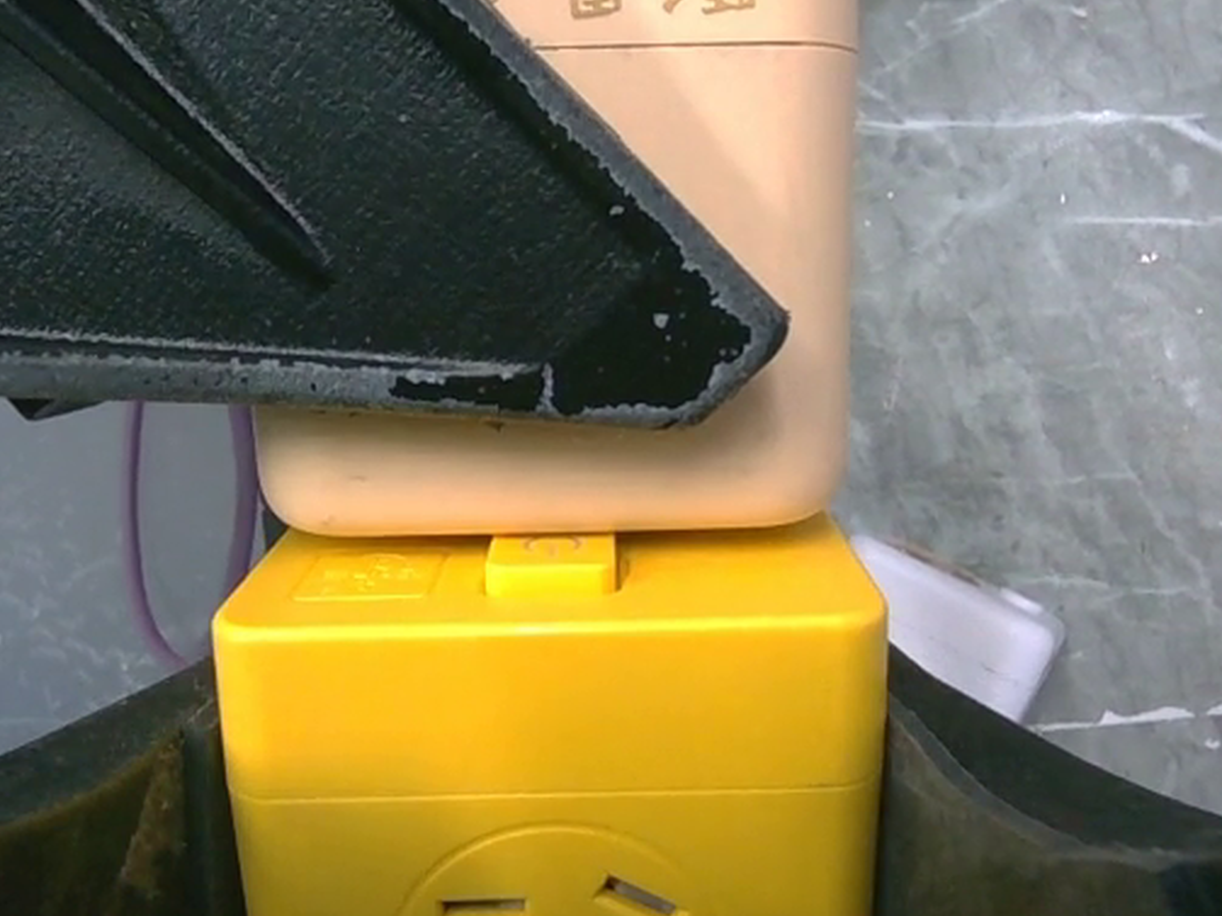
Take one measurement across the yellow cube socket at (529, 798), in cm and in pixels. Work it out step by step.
True size ≈ 5.5 cm
Edge pixels: (234, 807), (875, 789)
Apparent size = √((875 - 234)² + (807 - 789)²) = 641 px
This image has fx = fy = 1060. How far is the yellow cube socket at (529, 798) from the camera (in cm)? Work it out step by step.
Depth = focal length × true size / apparent size = 1060 × 5.5 / 641 = 9.1 cm
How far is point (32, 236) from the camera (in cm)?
8.2
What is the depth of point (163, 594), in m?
0.46
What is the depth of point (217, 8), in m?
0.08
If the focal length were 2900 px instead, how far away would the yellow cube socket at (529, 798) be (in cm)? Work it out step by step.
Depth = focal length × true size / apparent size = 2900 × 5.5 / 641 = 24.9 cm
